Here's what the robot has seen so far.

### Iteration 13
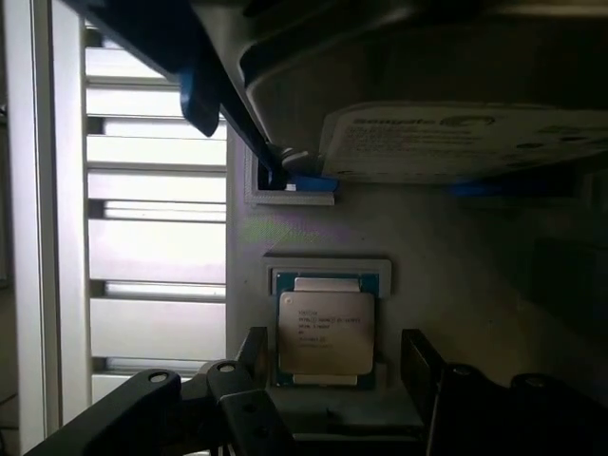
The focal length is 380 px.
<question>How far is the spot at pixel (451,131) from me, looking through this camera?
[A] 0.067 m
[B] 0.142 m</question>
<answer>A</answer>

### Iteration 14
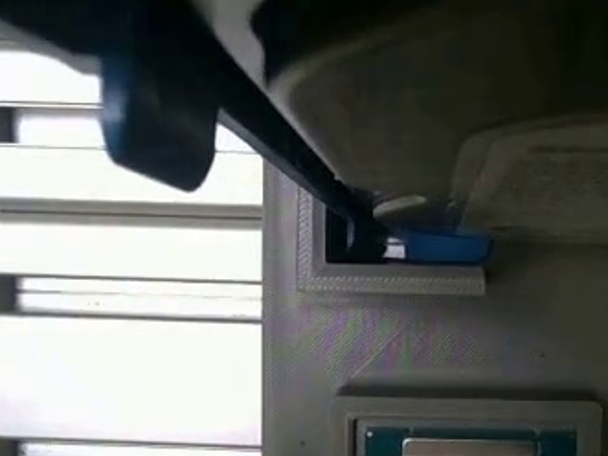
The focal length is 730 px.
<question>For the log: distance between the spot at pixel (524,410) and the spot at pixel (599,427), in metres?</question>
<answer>0.016 m</answer>
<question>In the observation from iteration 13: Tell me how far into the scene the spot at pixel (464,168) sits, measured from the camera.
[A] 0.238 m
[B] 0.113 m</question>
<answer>B</answer>

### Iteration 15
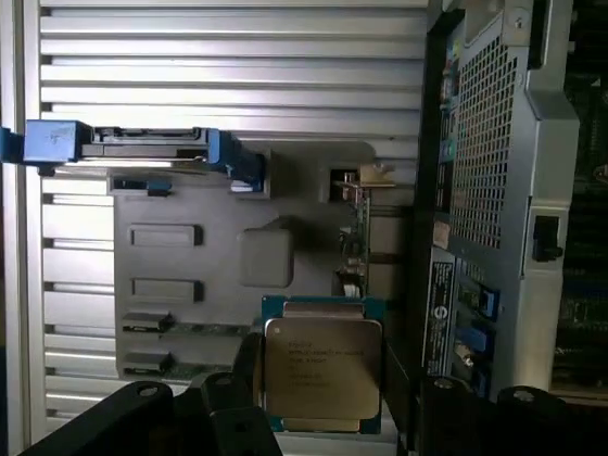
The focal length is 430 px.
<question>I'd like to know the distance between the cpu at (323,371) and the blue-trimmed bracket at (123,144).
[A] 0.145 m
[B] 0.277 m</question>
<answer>A</answer>
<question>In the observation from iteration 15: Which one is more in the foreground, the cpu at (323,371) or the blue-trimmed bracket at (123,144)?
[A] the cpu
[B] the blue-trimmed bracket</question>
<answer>A</answer>
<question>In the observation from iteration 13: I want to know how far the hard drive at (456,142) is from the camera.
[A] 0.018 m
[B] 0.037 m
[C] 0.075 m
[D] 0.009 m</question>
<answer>C</answer>
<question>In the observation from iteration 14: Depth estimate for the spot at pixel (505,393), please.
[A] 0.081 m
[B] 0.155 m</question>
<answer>B</answer>
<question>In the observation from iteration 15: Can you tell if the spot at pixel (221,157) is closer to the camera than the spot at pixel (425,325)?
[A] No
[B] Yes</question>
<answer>B</answer>
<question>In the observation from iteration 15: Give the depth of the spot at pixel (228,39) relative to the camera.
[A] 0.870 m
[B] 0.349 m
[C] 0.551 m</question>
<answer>B</answer>
